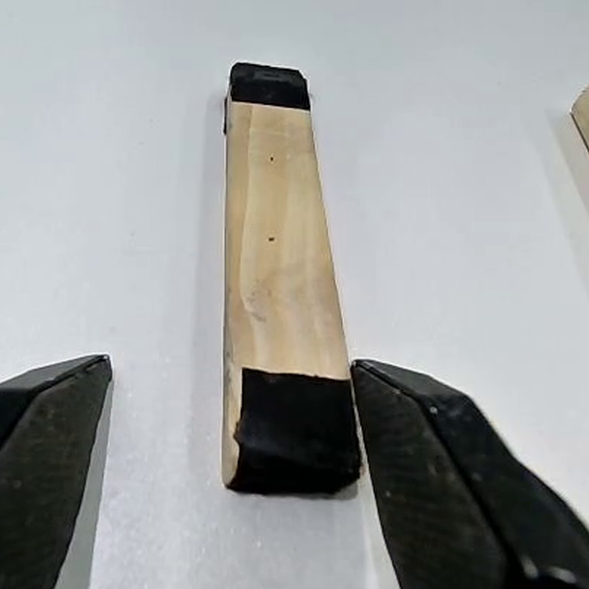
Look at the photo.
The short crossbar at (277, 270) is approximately 1.1 inches in width.
